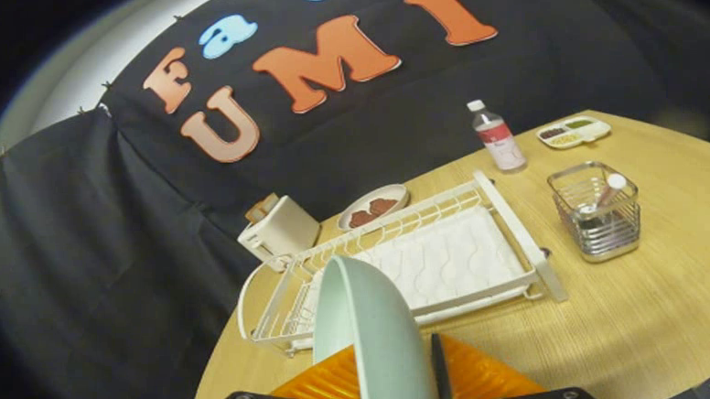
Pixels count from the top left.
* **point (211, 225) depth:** 44.6 inches
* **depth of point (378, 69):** 28.1 inches
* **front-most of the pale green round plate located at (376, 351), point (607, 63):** the pale green round plate located at (376, 351)
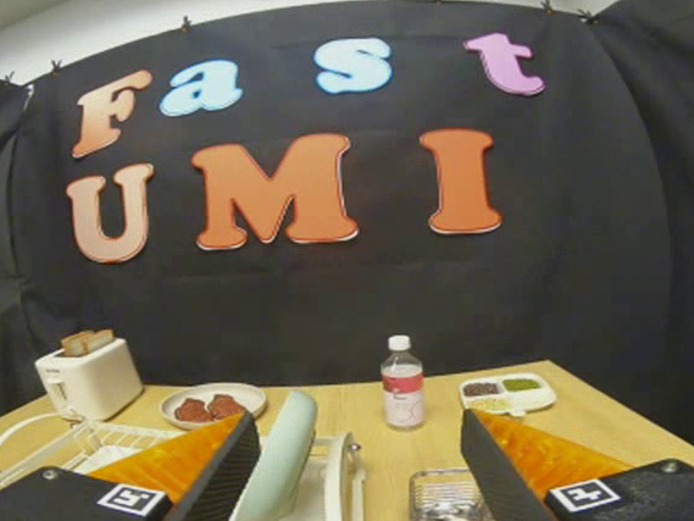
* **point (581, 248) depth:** 28.9 inches
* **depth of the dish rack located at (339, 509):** 9.2 inches
